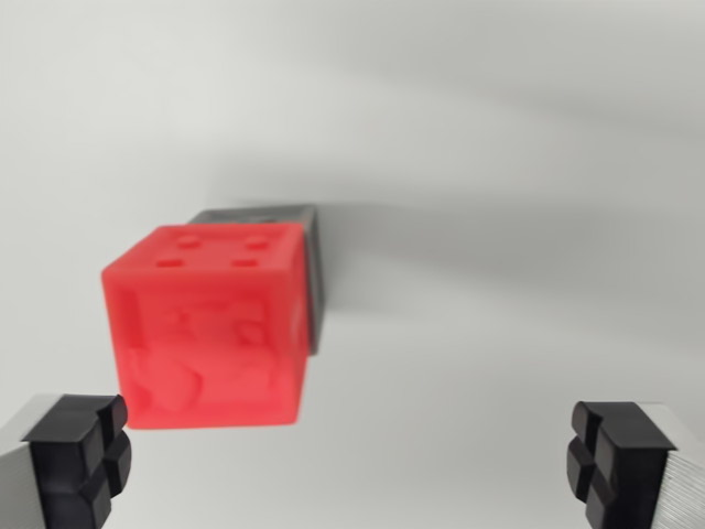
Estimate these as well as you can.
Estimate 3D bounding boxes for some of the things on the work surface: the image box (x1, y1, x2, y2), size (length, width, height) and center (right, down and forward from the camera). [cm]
1. red cube: [102, 223, 311, 429]; [5.6, 5.5, 10.6]; [-4.3, 1.0, 22.2] cm

